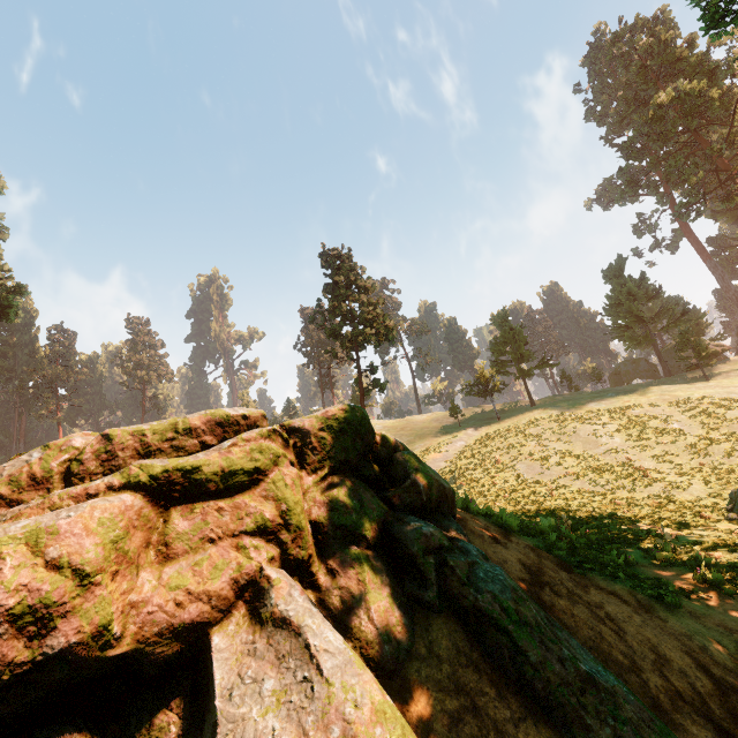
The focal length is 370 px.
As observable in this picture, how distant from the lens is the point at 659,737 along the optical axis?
432cm

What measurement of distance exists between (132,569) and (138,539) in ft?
1.11

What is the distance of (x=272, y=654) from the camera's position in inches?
158

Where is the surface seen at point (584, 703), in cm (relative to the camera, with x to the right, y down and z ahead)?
(262, 407, 449)

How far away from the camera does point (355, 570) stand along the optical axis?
5.41 metres

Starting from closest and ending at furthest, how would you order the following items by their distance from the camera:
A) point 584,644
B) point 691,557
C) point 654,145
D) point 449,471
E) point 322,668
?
point 322,668 → point 584,644 → point 691,557 → point 449,471 → point 654,145

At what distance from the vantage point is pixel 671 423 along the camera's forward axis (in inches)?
1035

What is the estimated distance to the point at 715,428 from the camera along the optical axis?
2442 centimetres

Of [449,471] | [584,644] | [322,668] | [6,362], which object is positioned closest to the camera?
[322,668]

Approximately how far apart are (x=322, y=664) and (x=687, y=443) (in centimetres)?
2818

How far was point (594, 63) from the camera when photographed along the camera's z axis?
66125 millimetres

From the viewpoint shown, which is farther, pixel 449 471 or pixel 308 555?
pixel 449 471

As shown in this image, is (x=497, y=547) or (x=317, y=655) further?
(x=497, y=547)

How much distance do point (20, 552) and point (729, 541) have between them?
17.4m

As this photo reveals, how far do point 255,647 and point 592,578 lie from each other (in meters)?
7.51

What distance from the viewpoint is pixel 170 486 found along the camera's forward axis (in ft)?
16.2

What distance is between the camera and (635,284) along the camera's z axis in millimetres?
46406

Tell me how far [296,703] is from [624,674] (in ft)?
16.5

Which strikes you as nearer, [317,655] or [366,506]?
[317,655]

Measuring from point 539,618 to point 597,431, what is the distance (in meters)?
28.0

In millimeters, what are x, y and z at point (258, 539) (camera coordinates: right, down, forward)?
(-1505, 2324, 5043)

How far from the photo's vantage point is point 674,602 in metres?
7.83

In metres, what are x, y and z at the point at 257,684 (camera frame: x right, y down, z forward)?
(-1.14, 3.23, 3.78)
